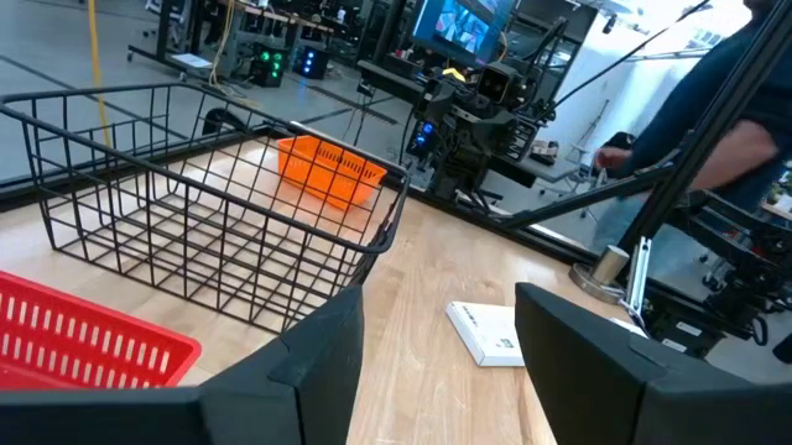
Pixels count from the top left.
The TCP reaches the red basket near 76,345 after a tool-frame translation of 20 cm to the left, 9 cm down and 10 cm forward.
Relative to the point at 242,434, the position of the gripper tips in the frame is higher.
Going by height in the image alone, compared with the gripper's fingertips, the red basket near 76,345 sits lower.
